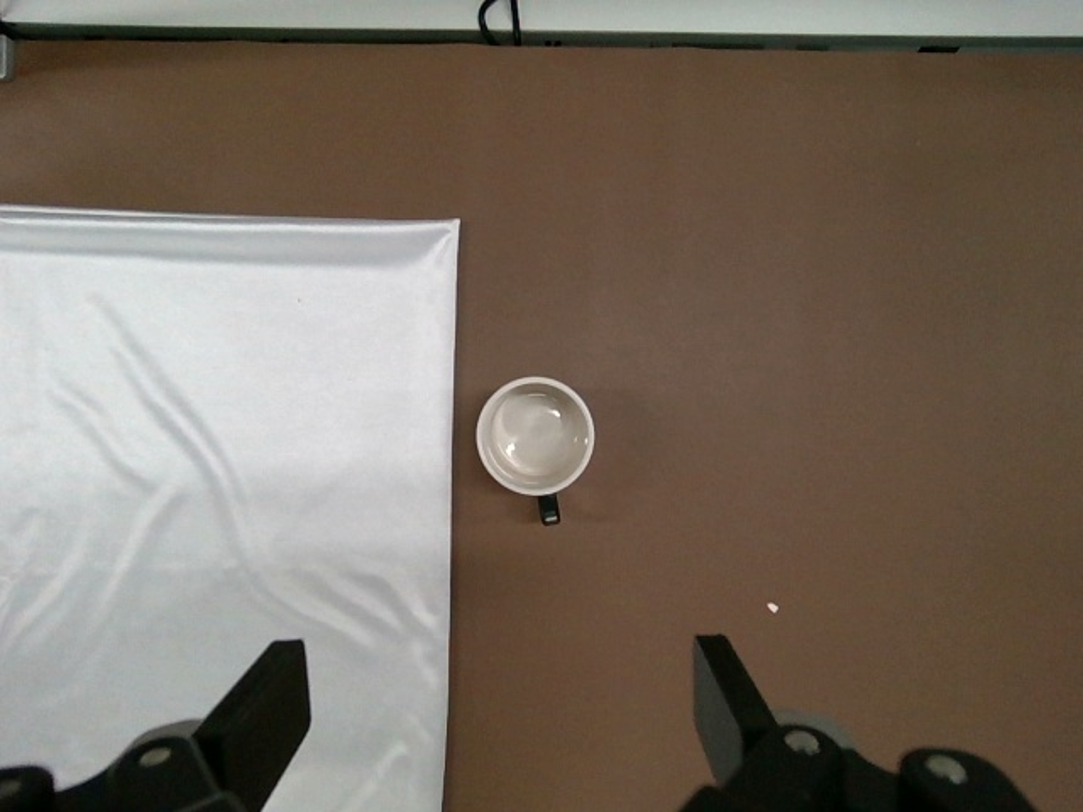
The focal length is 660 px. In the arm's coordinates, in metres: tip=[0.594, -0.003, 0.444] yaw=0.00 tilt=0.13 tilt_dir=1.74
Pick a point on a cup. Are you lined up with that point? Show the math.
Cup: pixel (535, 427)
Where the gripper would land: (539, 485)
Offset right in the picture ≈ -0.004 m
Offset up in the picture ≈ 0.048 m
Picture right, in the arm's axes = (cos(yaw), sin(yaw)) = (cos(0.00), sin(0.00)) = (1.000, 0.000)
Picture up, in the arm's axes = (-sin(yaw), cos(yaw)) = (0.000, 1.000)
Move = offset right × picture right + offset up × picture up = -0.004 × (1.000, 0.000) + 0.048 × (0.000, 1.000) = (-0.004, 0.048) m
New position = tip + move = (0.594, -0.003) + (-0.004, 0.048) = (0.590, 0.045) m
Distance to move = √((-0.004)² + 0.048²) = 0.048 m
Lined up (within 0.02 m)? 0.048 ≥ 0.02, so no
